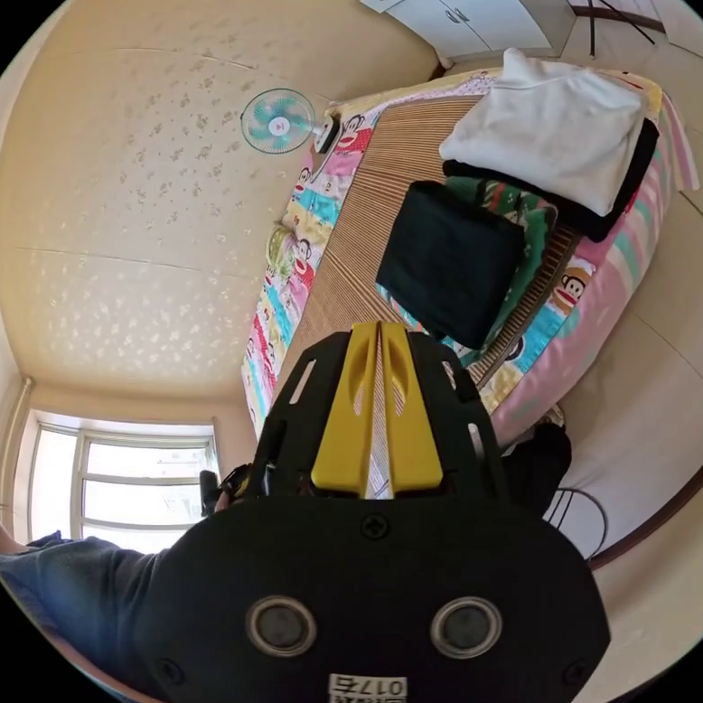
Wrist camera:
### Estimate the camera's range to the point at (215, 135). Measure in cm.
88.7 centimeters

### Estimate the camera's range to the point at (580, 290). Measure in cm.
23.0 centimeters

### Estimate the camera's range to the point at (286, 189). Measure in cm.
121.6 centimeters

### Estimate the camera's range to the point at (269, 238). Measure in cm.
128.4 centimeters

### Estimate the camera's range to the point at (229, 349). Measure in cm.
180.7 centimeters

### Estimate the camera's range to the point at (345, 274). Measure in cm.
73.2 centimeters

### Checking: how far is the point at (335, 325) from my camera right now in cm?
77.1 centimeters

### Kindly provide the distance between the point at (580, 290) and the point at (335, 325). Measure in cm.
63.8 centimeters

